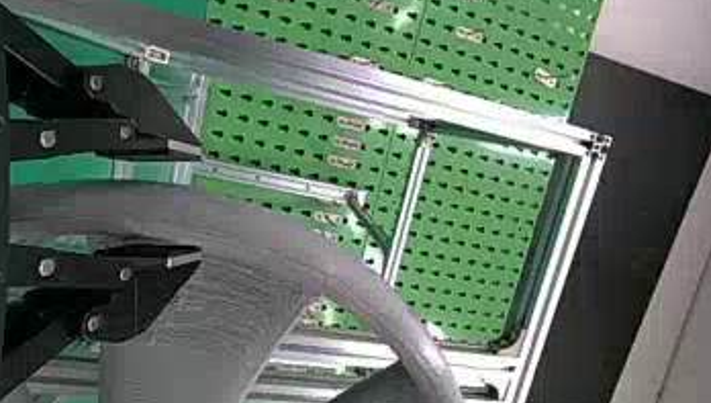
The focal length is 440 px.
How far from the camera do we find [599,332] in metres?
1.508

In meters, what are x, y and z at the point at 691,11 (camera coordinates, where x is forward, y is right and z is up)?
(1.350, 1.078, 0.610)

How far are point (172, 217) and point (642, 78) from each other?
1.554 meters

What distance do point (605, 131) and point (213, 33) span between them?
1377 millimetres

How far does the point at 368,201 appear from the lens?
117.5 centimetres

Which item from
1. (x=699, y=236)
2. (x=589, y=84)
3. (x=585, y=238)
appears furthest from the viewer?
(x=699, y=236)

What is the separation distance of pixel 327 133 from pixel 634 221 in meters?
1.079

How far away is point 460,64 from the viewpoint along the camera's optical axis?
1.145m

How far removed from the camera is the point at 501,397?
0.360m

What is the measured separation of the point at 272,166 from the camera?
111.2cm

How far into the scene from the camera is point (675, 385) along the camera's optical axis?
1.642 metres

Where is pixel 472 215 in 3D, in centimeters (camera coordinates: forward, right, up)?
(124.0, 33.5, -4.1)

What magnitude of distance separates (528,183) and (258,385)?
1.111 m

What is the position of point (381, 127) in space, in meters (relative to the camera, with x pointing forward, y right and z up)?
(1.141, 0.068, 0.190)

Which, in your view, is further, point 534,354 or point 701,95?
point 701,95

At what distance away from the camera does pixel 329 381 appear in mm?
340

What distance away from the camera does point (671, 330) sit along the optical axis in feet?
5.310

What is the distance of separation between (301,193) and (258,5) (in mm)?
451

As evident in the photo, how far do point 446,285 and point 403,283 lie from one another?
0.430 feet

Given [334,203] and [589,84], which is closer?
[334,203]

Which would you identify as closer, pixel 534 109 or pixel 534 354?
pixel 534 354

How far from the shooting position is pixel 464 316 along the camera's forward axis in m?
1.301

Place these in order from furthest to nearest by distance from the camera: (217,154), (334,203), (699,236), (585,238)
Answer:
(699,236), (585,238), (334,203), (217,154)
